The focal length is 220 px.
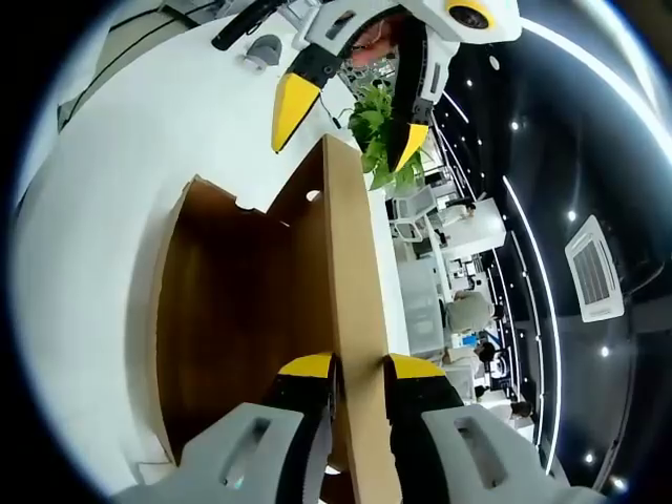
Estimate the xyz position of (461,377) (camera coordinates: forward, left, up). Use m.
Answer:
(1.769, -1.115, -1.205)

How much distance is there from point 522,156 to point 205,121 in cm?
435.1

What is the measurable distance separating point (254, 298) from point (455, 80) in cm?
567.2

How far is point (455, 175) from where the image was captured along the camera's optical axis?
4901 mm

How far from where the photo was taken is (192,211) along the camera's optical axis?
220 mm

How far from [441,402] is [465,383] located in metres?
2.350

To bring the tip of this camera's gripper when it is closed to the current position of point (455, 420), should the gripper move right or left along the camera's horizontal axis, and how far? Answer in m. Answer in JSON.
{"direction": "right", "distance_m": 0.022}

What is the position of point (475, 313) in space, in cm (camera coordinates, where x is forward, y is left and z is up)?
(207.2, -135.8, -61.3)

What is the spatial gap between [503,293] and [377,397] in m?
5.633

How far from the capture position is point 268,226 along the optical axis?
272 millimetres

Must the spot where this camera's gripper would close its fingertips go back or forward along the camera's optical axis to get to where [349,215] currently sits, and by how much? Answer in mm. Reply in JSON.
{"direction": "forward", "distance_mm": 22}

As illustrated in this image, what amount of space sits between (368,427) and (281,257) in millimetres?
214

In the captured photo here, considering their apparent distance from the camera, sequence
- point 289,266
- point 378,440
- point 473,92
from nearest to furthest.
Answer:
point 378,440 < point 289,266 < point 473,92

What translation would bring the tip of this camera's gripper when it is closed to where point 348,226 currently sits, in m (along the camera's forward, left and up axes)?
(0.017, 0.012, 0.076)

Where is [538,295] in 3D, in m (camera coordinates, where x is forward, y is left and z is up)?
(3.205, -3.790, -0.779)

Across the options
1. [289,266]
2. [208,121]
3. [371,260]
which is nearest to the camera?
[371,260]

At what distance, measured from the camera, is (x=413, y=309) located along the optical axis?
1.021m

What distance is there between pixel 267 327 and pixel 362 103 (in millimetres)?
663

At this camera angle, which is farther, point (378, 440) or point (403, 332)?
point (403, 332)

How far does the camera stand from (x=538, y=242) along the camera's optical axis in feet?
9.915

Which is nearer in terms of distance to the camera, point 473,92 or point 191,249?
point 191,249

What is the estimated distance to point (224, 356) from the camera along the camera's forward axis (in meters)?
0.241

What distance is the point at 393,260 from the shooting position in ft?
3.403

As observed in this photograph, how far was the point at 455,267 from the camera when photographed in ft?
15.675

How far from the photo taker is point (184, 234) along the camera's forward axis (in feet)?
0.787

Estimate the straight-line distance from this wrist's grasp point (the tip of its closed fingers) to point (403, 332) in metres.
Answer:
0.859

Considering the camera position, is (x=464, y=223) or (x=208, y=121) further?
(x=464, y=223)
